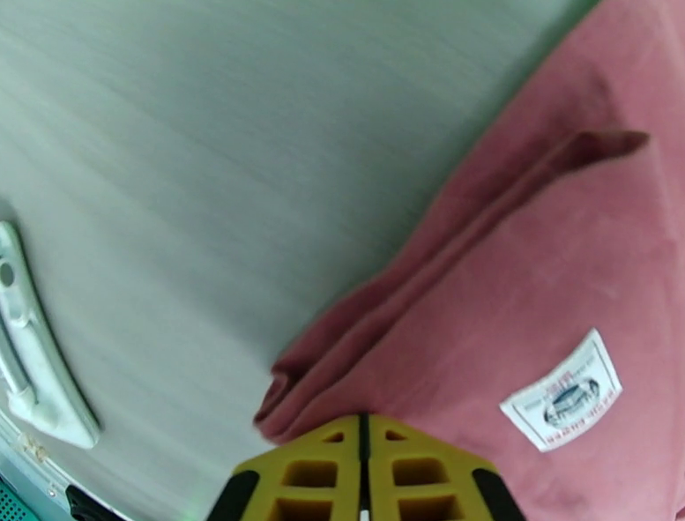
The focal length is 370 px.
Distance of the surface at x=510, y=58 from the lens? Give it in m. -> roughly 0.074 m
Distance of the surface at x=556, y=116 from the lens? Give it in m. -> roughly 0.069 m
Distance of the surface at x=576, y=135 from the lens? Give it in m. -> roughly 0.069 m
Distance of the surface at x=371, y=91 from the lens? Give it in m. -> roughly 0.079 m
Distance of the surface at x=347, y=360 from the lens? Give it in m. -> roughly 0.083 m
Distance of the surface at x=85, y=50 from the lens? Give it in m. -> roughly 0.075 m
